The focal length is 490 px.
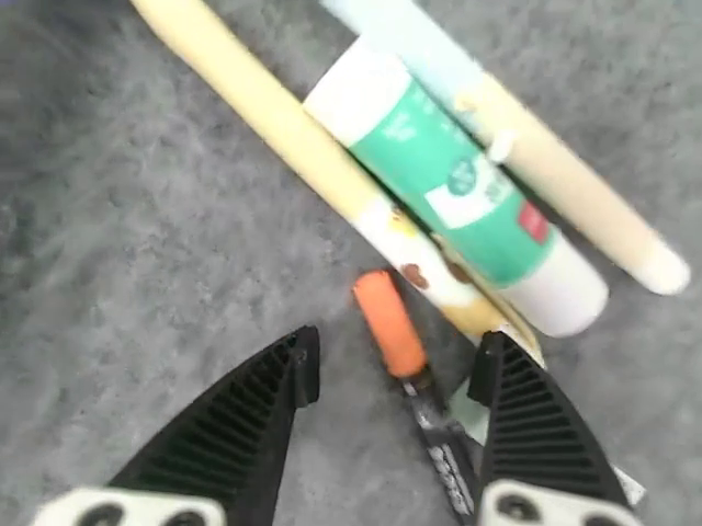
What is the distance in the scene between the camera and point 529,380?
10.8 cm

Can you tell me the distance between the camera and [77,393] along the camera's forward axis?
119 mm

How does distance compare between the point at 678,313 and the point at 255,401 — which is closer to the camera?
the point at 255,401

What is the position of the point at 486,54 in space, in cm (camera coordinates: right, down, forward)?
(3.0, -5.1, 12.0)

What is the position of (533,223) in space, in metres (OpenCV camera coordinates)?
(0.039, -0.009, 0.114)

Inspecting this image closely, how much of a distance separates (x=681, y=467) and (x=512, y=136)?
131 mm

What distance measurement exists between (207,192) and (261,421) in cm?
5.3

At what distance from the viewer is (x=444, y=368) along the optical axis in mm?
138

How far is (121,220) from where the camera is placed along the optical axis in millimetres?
112

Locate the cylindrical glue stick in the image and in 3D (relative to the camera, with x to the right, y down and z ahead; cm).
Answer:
(451, 185), at (1.9, -1.7, 10.6)

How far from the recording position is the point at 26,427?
11.8 cm

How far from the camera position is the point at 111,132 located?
0.107m

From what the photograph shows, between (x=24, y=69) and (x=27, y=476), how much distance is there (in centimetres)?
9.5

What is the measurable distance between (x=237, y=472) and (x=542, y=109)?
109 mm

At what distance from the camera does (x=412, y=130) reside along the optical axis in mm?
102

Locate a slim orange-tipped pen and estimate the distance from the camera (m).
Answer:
(389,322), 0.122 m

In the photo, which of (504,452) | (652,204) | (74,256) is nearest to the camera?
(504,452)

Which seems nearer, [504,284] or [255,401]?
[255,401]

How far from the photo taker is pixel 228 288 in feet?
0.394
